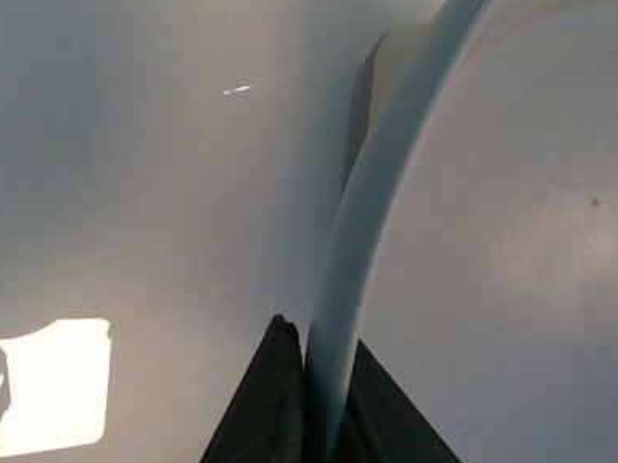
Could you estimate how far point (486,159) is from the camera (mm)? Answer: 130 millimetres
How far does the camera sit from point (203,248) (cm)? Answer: 39.7 centimetres
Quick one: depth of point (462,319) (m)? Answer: 0.134 metres
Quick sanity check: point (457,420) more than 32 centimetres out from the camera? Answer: nope
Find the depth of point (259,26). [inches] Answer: 16.4 inches
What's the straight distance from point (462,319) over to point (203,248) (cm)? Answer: 28.0 centimetres
